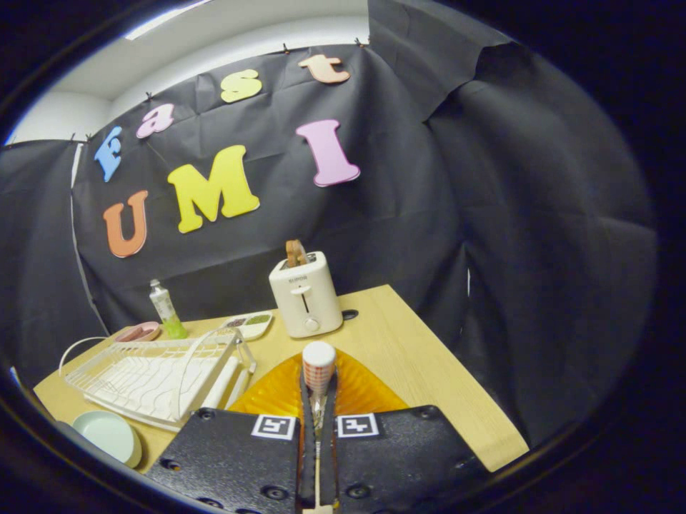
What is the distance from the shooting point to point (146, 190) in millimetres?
643

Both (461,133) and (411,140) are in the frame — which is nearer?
(461,133)

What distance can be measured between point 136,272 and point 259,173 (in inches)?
27.62

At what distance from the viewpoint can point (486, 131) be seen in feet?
1.532

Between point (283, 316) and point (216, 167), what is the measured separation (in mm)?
669

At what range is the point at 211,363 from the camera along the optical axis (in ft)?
1.130

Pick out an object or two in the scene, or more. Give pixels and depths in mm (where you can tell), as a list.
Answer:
- wooden table [427, 371]: 256 mm
- small bottle [166, 310]: 488 mm
- spoon [319, 365]
- pink dish [139, 331]: 534 mm
- white tray [250, 325]: 531 mm
- pale green bowl [108, 435]

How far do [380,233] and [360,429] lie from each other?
29.96 inches

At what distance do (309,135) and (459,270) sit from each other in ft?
2.636

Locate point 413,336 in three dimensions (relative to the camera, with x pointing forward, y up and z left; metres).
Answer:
(0.352, -0.151, -0.121)

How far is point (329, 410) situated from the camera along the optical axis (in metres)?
0.073

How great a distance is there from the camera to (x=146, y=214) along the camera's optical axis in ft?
2.153

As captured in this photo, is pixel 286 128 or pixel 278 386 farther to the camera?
pixel 286 128

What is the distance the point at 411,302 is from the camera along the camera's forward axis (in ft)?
2.703

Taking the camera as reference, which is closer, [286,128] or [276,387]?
[276,387]

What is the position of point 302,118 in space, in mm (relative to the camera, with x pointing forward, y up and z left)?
(702, 597, 134)

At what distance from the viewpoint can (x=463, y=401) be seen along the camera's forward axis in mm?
179

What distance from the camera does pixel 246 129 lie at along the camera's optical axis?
682mm
